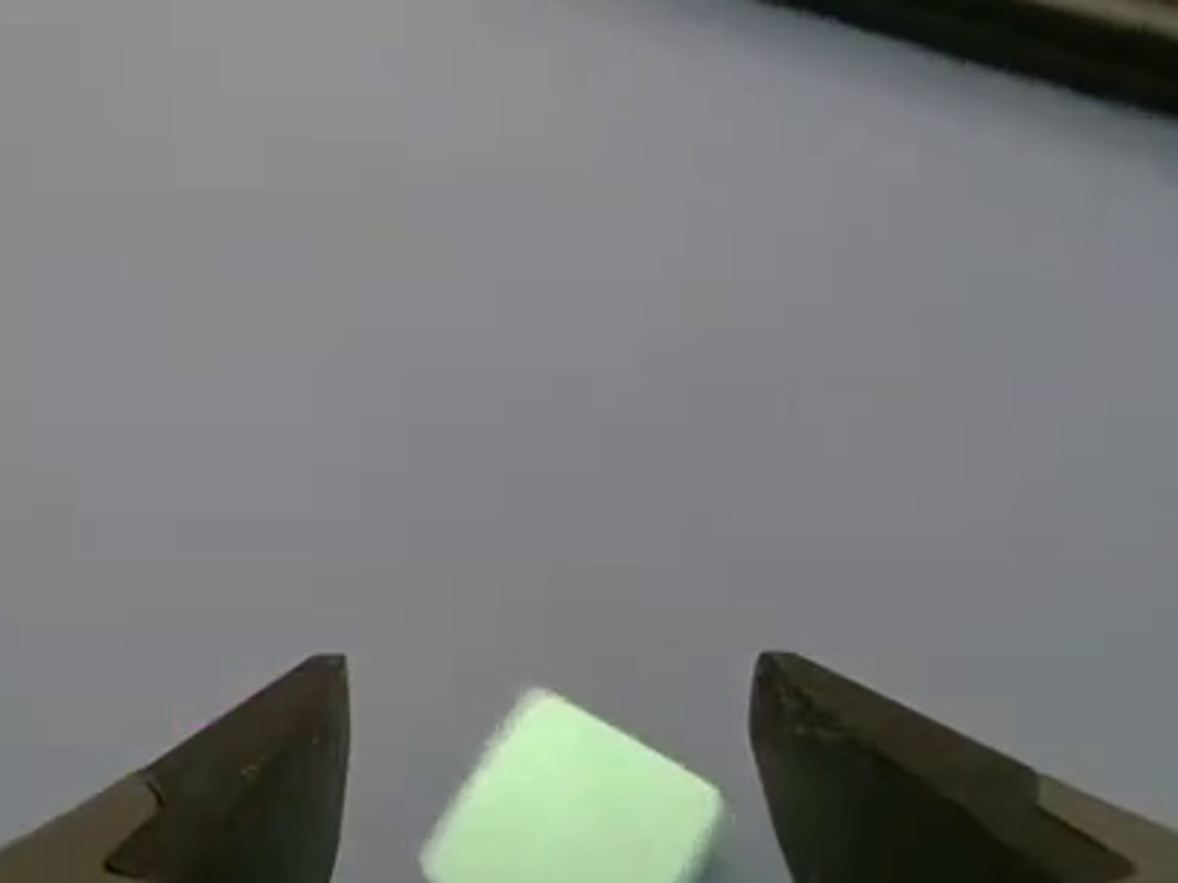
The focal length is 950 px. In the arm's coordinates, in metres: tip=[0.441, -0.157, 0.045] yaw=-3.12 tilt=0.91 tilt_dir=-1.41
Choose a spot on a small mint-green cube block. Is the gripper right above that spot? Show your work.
Small mint-green cube block: at (572, 846)
Where the gripper would land: (561, 740)
Error right in the image ~ 0.001 m
Error up in the image ~ -0.014 m
Image right, in the arm's axes = (cos(yaw), sin(yaw)) = (cos(-3.12), sin(-3.12)) = (-1.000, -0.022)
Image up, in the arm's axes = (-sin(yaw), cos(yaw)) = (0.022, -1.000)
Move = error right * image right + error up * image up = 0.001 * (-1.000, -0.022) + (-0.014) * (0.022, -1.000) = (-0.001, 0.014) m
New position = tip + move = (0.441, -0.157) + (-0.001, 0.014) = (0.440, -0.143) m
Distance to move = sqrt((-0.001)**2 + 0.014**2) = 0.014 m
Lined up (within 0.02 m)? 0.014 < 0.02, so yes
